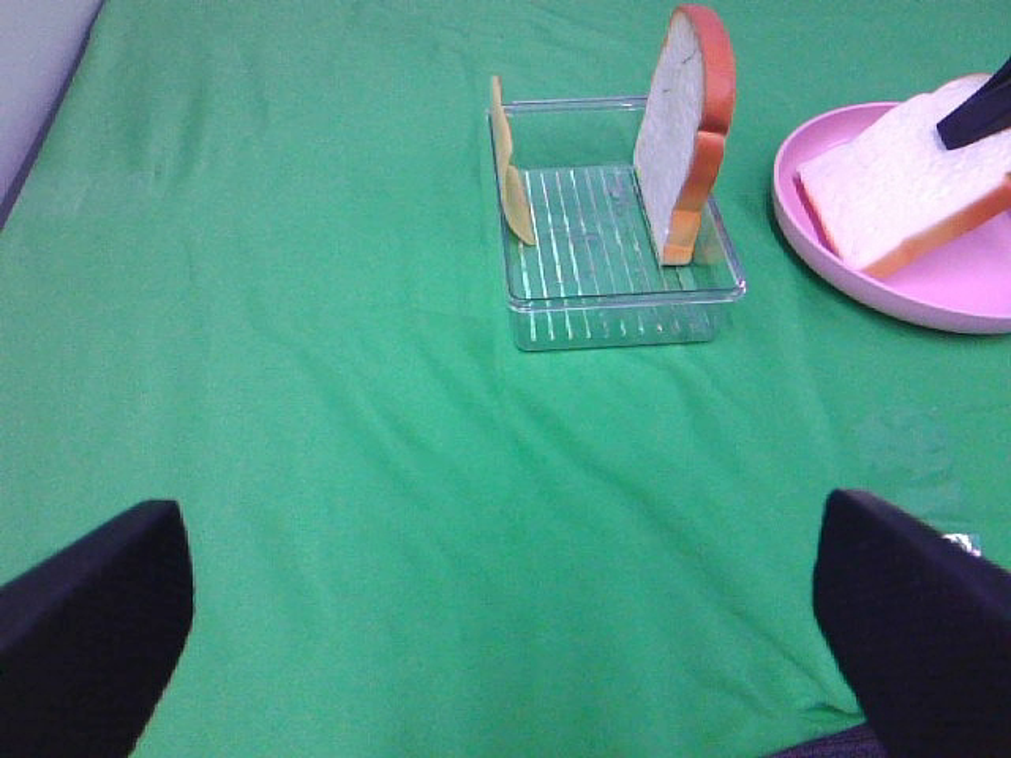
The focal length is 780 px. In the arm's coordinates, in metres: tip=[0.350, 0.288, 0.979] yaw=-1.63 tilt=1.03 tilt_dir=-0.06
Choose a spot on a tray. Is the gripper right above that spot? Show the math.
Tray: at (594, 307)
Spot straight below the gripper: below the image
Gap right in the image ~ 0.057 m
Gap up in the image ~ 0.236 m
Image right, in the arm's axes = (cos(yaw), sin(yaw)) = (cos(-1.63), sin(-1.63)) = (-0.059, -0.998)
Image up, in the arm's axes = (-sin(yaw), cos(yaw)) = (0.998, -0.059)
Move = gap right * image right + gap up * image up = 0.057 * (-0.059, -0.998) + 0.236 * (0.998, -0.059) = (0.232, -0.071) m
Target = tip + move = (0.350, 0.288) + (0.232, -0.071) = (0.582, 0.217) m
Length of the move = sqrt(0.232**2 + (-0.071)**2) = 0.243 m
Lined up (within 0.02 m)? 0.243 >= 0.02, so no
